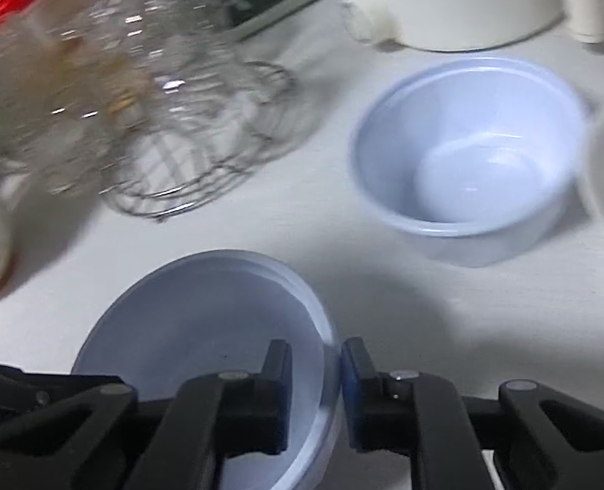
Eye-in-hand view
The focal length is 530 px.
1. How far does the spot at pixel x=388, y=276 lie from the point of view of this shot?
26.2 cm
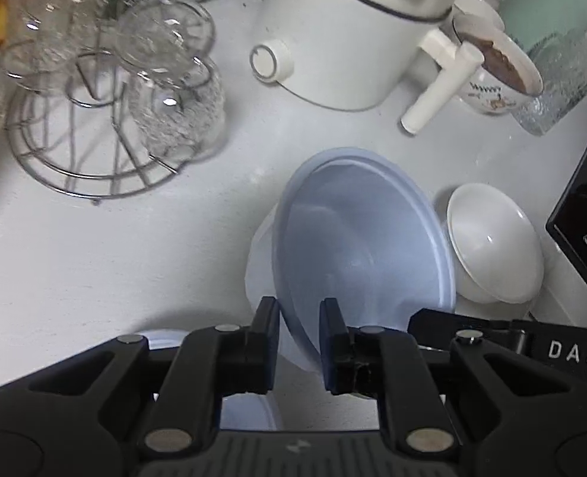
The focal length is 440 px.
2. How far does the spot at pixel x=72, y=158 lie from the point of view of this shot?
30.7 cm
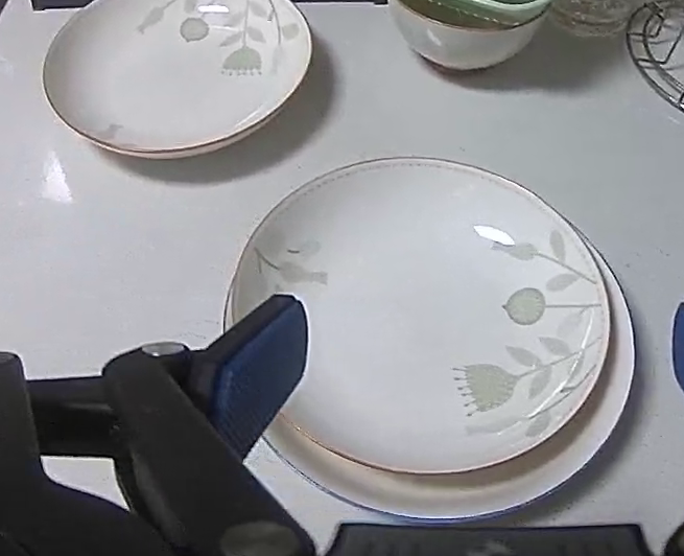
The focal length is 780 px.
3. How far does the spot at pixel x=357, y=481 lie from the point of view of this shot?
34.5 cm
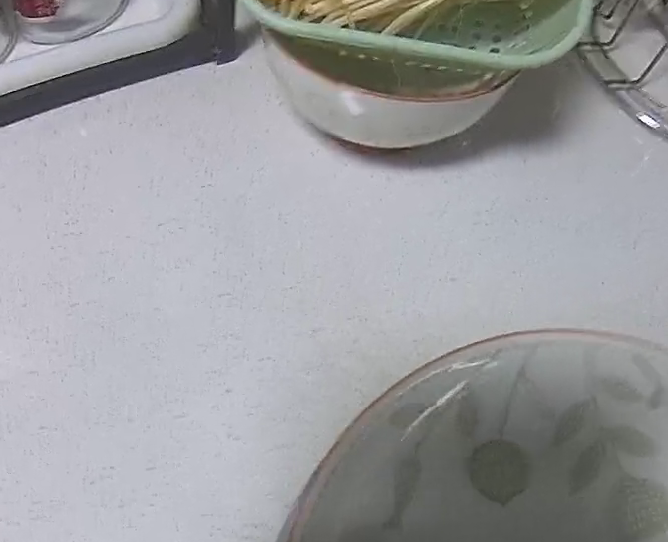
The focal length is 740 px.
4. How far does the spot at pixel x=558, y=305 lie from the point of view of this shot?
30.9 cm
